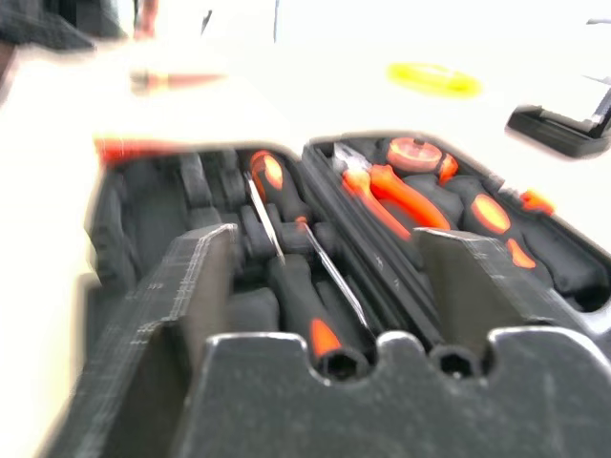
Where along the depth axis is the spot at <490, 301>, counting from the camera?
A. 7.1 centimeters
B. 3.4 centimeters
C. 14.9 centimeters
A

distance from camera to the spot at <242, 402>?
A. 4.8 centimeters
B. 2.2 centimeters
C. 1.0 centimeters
A

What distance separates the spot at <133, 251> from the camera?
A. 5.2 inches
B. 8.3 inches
B

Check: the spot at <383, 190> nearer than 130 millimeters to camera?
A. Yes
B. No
B

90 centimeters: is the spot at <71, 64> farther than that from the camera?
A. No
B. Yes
A

